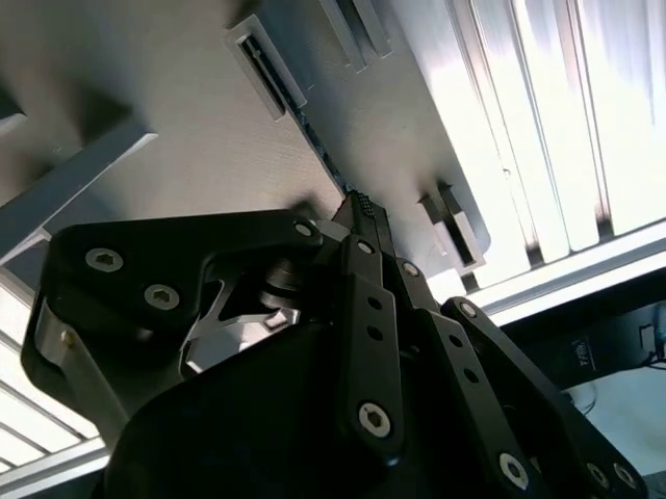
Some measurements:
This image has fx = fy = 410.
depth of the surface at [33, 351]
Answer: 85 millimeters.
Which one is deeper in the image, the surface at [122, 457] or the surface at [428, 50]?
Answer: The surface at [428, 50].
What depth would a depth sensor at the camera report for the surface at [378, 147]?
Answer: 192 millimeters.
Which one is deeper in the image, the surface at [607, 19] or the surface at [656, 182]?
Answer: The surface at [656, 182].
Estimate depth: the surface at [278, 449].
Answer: 62 millimeters.
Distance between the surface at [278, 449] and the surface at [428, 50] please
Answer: 166 millimeters.
